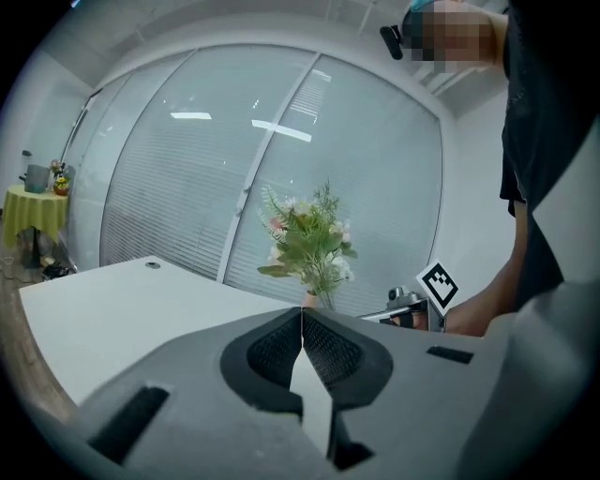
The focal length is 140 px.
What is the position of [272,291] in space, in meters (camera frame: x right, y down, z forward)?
(-0.126, 0.237, 0.608)

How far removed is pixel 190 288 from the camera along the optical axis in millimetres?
430

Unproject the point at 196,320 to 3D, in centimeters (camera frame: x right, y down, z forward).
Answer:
(-29.3, 23.0, 31.3)

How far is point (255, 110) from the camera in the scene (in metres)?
0.550

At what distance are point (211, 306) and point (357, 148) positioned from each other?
918 millimetres

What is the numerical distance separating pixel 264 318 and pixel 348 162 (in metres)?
0.715

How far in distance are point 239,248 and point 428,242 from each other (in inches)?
40.81

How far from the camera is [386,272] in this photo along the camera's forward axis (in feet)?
2.149

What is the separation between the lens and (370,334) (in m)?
0.064

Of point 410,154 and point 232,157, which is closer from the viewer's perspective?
point 232,157

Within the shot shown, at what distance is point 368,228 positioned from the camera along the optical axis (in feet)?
2.078

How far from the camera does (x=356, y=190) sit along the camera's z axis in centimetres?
61.9

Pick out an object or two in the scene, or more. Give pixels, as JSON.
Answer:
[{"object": "bench", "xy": [112, 309]}]

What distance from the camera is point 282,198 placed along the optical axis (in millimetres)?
589

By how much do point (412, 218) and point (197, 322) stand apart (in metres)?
1.033

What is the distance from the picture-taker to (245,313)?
438mm

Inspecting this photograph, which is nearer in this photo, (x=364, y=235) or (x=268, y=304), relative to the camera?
(x=268, y=304)
